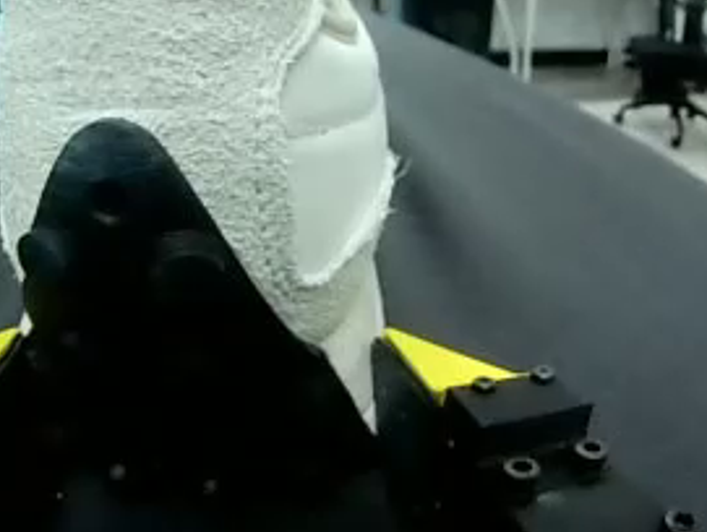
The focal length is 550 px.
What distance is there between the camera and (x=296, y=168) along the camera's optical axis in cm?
6.5

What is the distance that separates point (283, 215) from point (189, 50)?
2.2 cm

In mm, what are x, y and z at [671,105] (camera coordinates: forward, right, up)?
(2510, 1751, 710)

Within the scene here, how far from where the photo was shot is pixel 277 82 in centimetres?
6.2

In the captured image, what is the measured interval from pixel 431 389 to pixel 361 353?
0.065 feet

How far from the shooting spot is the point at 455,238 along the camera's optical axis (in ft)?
0.647

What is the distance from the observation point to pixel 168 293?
6.3cm

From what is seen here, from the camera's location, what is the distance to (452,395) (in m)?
0.071

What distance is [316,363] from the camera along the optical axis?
7.6cm

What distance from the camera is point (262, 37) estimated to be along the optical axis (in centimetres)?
6.0

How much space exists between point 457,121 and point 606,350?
19.3 centimetres

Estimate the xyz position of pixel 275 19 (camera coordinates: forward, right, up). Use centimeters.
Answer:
(6.0, -0.8, 2.9)

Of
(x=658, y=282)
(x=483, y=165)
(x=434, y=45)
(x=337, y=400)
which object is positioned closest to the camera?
(x=337, y=400)

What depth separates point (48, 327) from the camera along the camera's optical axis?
2.57 inches

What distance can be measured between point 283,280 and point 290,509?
44 millimetres

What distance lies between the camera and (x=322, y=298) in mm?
73

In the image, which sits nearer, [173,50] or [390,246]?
[173,50]

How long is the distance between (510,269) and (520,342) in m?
0.037

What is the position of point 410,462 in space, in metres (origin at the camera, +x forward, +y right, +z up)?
(0.082, 0.010, -0.031)

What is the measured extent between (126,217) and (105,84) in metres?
0.016

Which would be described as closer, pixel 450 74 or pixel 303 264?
pixel 303 264

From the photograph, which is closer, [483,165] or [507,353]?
[507,353]

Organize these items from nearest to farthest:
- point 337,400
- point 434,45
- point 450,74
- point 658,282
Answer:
point 337,400 < point 658,282 < point 450,74 < point 434,45
